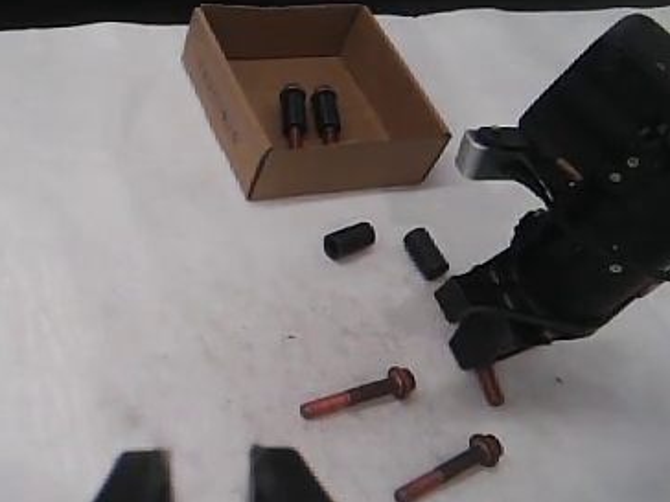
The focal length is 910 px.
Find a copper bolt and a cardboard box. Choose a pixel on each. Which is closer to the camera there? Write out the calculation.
Copper bolt: at (485, 451), depth ~ 53.4 cm
Cardboard box: at (243, 52), depth ~ 72.3 cm
Comparison: 53.4 < 72.3
Answer: copper bolt
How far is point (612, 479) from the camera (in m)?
0.556
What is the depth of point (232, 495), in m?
0.492
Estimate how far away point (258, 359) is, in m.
0.553
